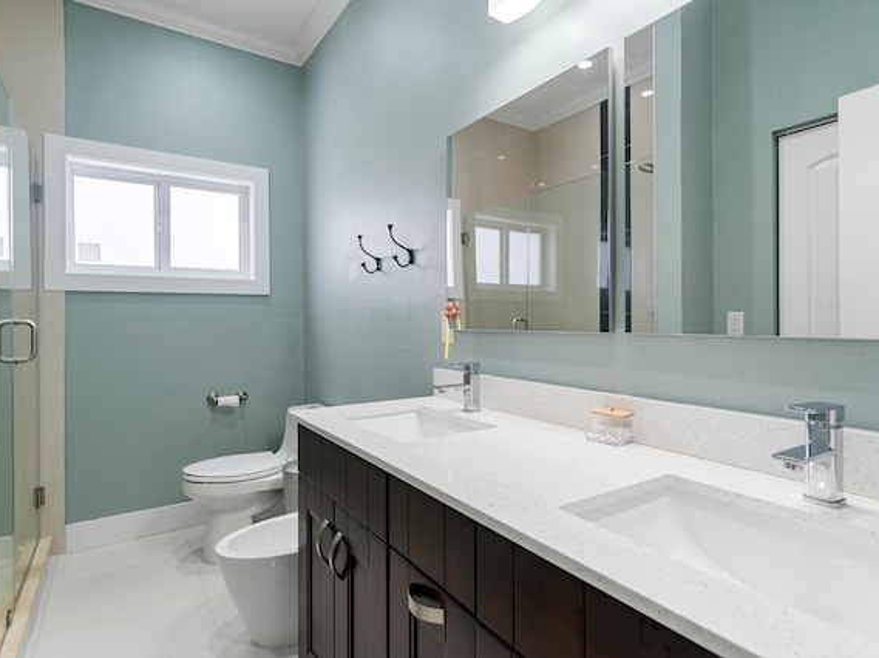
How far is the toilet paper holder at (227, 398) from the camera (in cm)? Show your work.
Edges: (206, 401), (248, 398)
Physical size: about 24.8 cm
Size in pixels = sqrt((248 - 206)^2 + (401 - 398)^2) = 42 px
Focal length: about 490 px
Distance from the camera = focal length * physical size / size in pixels = 490 * 24.8 / 42 = 289.3 cm
